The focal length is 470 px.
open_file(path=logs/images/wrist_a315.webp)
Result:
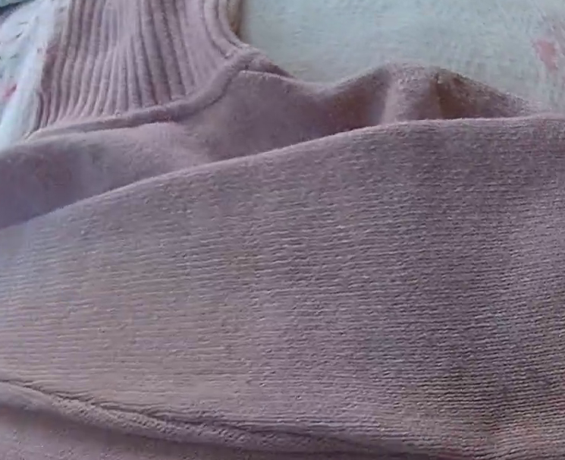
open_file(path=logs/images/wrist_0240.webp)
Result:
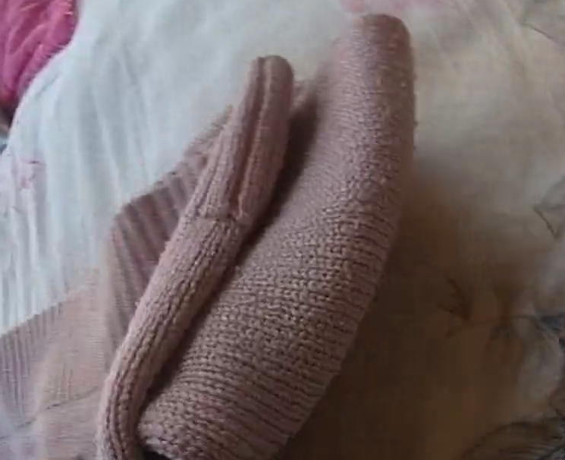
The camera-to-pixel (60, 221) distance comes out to 34.0 cm.
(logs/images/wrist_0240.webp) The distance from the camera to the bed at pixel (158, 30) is 30.5 cm.
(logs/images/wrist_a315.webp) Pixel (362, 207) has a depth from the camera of 18.8 cm.
